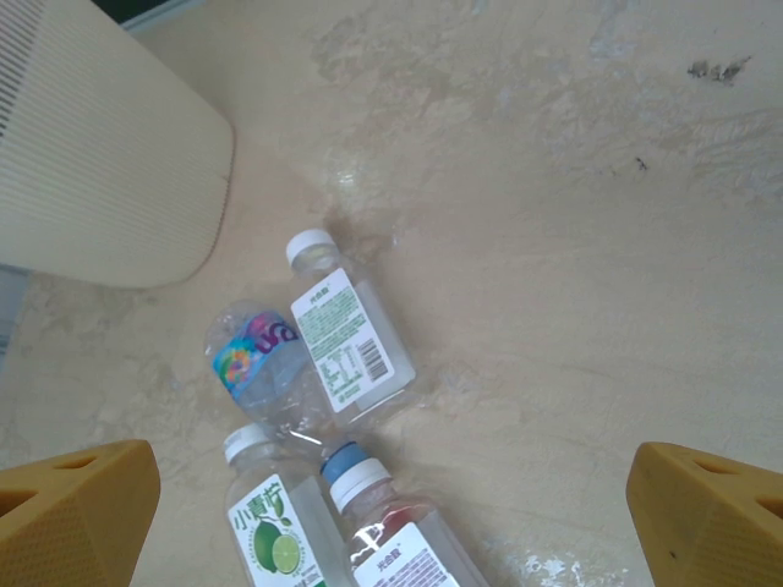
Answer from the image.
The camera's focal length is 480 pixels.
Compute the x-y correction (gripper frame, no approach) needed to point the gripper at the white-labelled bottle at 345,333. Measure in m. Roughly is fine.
It's 0.03 m to the left and 0.11 m down in the gripper's frame.
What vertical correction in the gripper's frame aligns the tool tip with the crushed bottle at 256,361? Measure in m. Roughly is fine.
For the arm to point straight at the crushed bottle at 256,361, its up/down shift in the tool frame is 0.14 m down.
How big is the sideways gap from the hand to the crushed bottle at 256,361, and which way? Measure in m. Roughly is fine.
0.10 m to the left, more or less.
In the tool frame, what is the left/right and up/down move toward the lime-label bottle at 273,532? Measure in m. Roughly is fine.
The sideways and vertical offset from the gripper's axis to the lime-label bottle at 273,532 is 0.08 m to the left and 0.22 m down.
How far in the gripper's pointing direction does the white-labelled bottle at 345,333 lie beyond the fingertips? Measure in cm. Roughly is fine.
22 cm ahead.
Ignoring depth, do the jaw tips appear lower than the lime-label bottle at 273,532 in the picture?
No.
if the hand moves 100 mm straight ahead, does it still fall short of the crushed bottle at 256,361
yes
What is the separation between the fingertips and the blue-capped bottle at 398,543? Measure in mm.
It's 221 mm.
